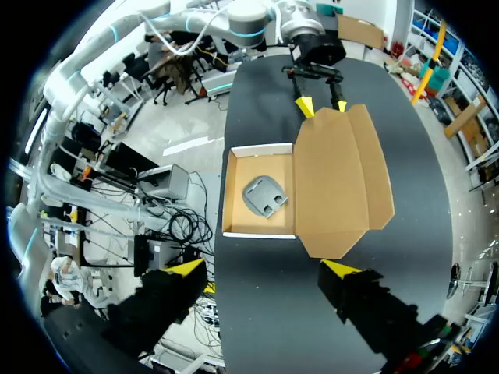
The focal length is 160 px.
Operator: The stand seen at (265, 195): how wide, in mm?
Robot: approximately 83 millimeters
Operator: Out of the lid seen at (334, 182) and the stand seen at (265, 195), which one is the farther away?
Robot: the stand
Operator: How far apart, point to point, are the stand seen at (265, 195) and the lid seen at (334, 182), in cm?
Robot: approximately 15 centimeters
